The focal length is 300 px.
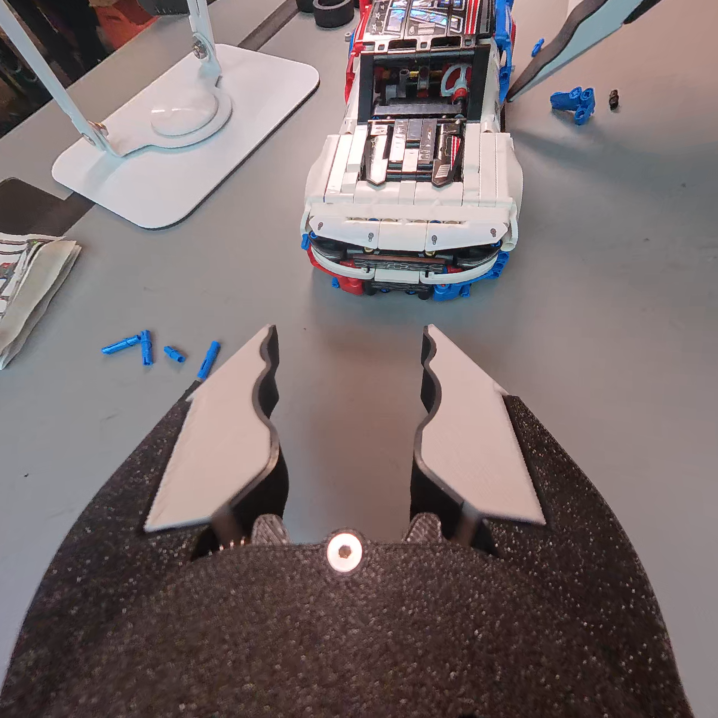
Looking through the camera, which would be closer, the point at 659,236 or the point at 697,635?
the point at 697,635

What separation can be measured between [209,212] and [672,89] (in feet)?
1.208

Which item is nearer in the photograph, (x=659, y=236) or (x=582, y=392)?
(x=582, y=392)

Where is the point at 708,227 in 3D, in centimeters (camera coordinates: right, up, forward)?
(21.3, 8.0, 18.3)

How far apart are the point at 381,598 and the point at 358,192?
0.554 ft

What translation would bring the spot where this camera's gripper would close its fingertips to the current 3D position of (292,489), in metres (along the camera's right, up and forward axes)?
(-0.034, -0.081, 0.001)

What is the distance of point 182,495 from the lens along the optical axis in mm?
64

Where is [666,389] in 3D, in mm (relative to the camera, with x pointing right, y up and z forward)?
(155, -15, 152)

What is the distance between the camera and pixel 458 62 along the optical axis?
17.1 centimetres

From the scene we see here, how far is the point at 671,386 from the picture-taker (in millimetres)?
152

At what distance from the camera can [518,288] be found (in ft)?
0.598

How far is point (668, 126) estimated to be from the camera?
0.217 m

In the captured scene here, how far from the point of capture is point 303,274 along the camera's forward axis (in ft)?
0.668

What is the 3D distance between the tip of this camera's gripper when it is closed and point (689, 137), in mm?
277

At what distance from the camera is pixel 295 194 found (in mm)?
233

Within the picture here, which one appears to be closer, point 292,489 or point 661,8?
point 292,489

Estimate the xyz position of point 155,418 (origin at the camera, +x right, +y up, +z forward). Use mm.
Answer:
(-119, -35, 176)

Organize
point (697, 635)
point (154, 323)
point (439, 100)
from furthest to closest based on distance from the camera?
point (154, 323)
point (439, 100)
point (697, 635)

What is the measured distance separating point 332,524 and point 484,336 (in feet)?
0.423

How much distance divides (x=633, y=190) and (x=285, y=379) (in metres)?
0.258

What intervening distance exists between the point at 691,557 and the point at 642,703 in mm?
139

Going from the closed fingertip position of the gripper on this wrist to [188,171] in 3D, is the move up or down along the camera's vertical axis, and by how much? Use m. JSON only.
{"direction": "up", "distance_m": 0.143}

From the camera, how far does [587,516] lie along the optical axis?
0.201 ft

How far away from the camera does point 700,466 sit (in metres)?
0.138

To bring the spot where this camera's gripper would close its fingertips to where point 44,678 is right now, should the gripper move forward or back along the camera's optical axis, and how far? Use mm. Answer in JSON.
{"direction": "back", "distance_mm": 111}

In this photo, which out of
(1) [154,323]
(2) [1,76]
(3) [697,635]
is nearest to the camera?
(3) [697,635]

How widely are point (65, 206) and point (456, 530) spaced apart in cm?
37.1
